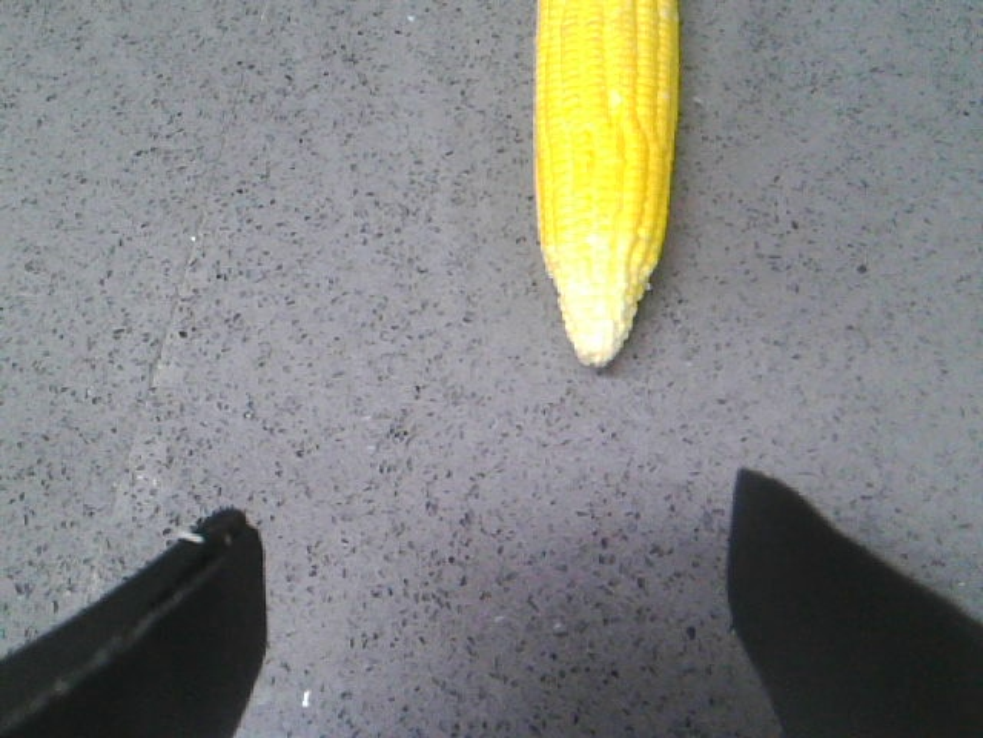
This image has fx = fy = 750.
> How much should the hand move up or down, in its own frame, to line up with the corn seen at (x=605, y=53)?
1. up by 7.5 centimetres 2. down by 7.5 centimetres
1
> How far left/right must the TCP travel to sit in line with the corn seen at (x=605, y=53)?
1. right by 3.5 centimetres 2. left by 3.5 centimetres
1
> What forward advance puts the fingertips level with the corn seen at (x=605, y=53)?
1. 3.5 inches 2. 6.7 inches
2
